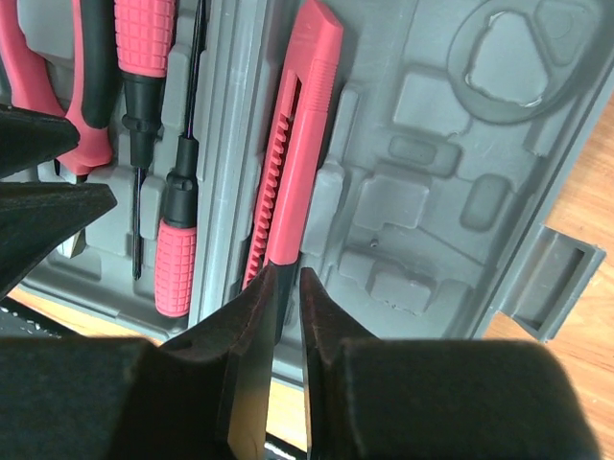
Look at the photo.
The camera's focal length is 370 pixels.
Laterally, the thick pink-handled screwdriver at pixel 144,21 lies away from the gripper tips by 56 mm left.
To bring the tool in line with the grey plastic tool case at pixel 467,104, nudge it right.
